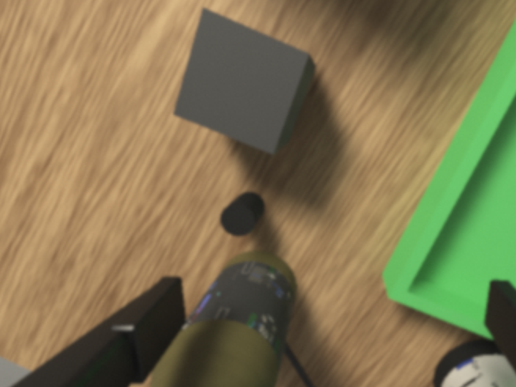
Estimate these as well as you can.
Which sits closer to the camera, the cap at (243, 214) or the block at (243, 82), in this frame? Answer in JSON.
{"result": "block"}
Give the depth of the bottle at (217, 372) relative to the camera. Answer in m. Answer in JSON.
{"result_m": 0.129}
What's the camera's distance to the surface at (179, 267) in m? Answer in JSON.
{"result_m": 0.229}
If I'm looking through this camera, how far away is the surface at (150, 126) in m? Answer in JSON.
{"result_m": 0.211}
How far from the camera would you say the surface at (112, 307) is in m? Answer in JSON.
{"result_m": 0.247}
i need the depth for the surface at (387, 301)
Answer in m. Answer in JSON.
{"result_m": 0.204}
